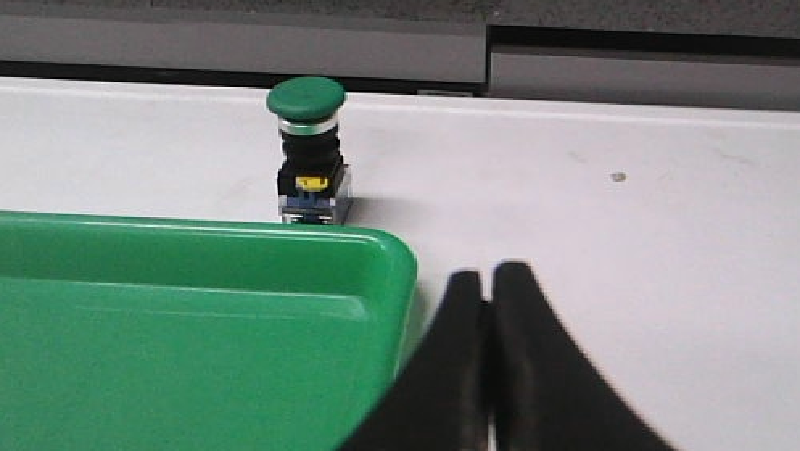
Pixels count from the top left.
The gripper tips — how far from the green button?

Roughly 0.286 m.

